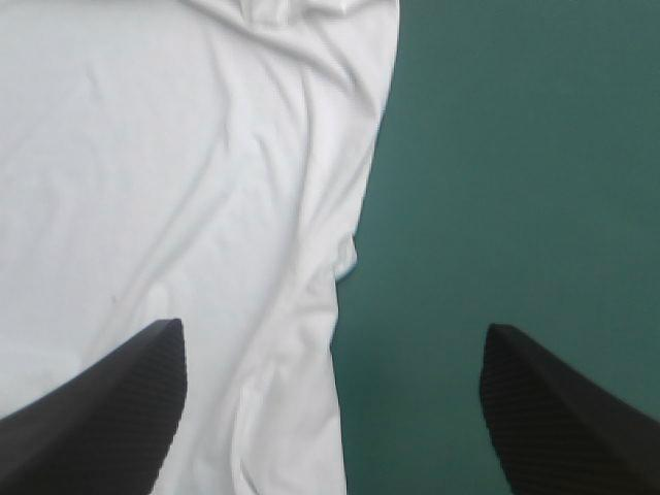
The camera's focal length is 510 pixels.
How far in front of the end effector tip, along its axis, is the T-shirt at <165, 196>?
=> Roughly 28.9 cm ahead of the tips.
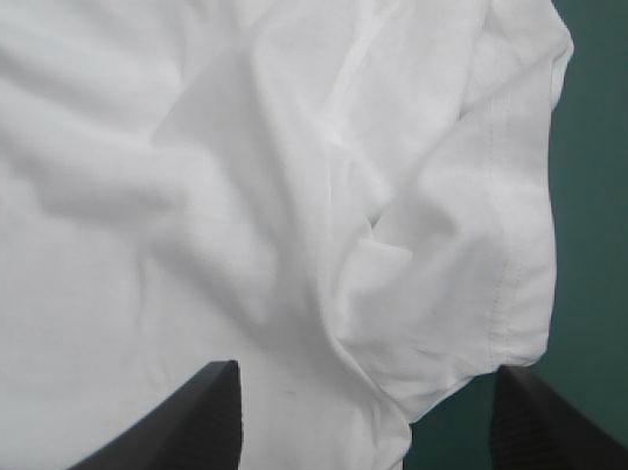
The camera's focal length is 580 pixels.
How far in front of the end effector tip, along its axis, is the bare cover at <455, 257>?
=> Roughly 10.8 cm ahead of the tips.
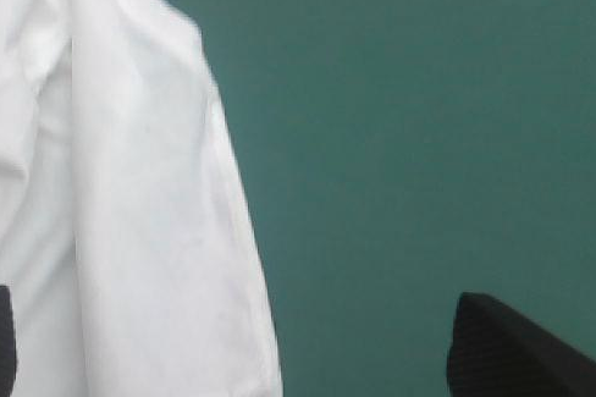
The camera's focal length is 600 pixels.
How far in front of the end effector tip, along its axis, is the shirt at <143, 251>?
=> Roughly 19.1 cm ahead of the tips.
